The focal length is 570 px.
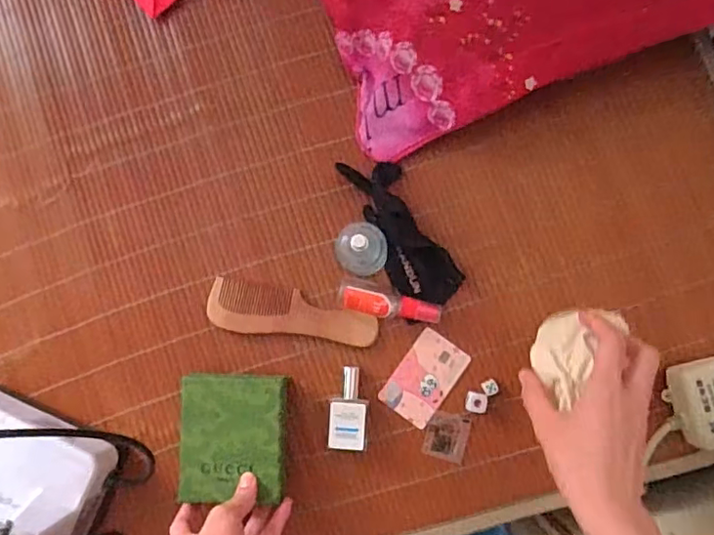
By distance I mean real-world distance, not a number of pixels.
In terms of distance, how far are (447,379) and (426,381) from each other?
0.021 m

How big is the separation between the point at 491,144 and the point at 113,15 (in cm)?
43.5

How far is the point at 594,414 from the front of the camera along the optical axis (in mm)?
417

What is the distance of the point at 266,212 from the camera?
1.979 feet

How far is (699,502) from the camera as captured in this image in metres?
0.667

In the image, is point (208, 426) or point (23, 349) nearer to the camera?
point (208, 426)

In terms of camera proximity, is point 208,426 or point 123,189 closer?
point 208,426

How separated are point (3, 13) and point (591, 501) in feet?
2.441

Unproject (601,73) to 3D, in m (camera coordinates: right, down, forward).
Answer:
(0.249, -0.198, 0.585)

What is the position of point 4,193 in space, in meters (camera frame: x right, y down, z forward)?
(-0.377, -0.079, 0.612)

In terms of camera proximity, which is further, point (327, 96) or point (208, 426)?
point (327, 96)

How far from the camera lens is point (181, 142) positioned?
616 mm

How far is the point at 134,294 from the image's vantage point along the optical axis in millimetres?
603

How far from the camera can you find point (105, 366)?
0.604 m

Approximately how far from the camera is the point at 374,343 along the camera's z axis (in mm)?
574

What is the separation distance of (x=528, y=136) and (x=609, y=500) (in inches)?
13.89

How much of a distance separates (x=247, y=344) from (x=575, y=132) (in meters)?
0.402

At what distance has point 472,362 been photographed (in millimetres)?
568

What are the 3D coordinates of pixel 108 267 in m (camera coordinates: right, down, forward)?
(-0.264, 0.001, 0.608)

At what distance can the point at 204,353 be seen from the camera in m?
0.593

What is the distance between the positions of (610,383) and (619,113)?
30.8 centimetres
